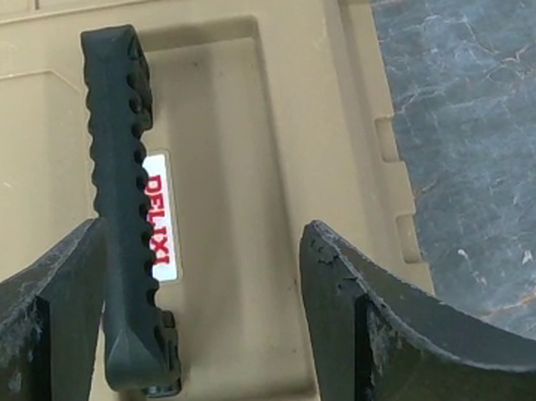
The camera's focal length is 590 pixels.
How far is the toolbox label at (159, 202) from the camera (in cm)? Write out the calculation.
Real span ≈ 5.9 cm
Endpoints: (155, 153), (166, 281)
Span in pixels = √((166 - 155)² + (281 - 153)²) = 128 px
Depth = focal length × real span / span in pixels = 590 × 5.9 / 128 = 27.2 cm
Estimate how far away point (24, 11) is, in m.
0.284
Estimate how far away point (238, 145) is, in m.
0.267
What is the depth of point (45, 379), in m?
0.092
